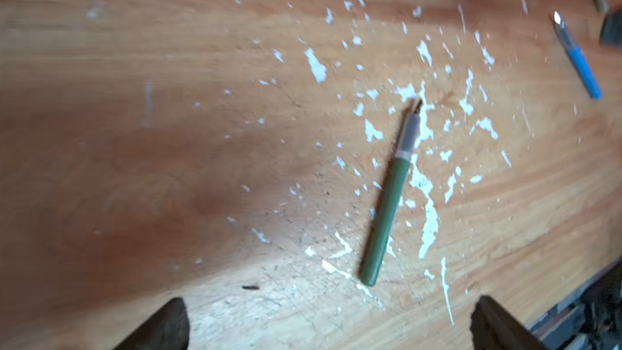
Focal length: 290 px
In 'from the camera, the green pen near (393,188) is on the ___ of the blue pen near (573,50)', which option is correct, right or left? Left.
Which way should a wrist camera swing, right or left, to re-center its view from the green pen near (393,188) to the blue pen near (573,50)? Right.
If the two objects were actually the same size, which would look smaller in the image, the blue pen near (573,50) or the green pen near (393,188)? The blue pen.
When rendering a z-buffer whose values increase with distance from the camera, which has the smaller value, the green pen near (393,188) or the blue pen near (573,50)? The green pen.
